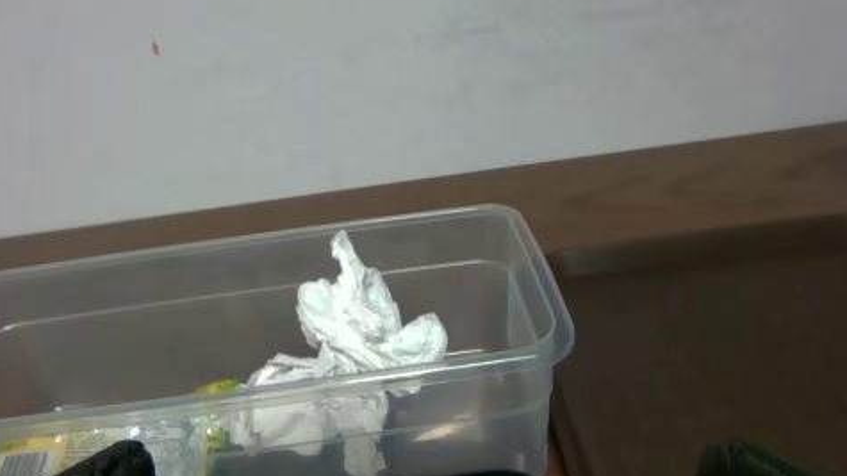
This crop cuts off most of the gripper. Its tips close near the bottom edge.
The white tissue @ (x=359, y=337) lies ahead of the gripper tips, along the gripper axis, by 17.5 cm.
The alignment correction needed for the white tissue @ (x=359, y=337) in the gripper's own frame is 3.3 cm left and 8.9 cm down.
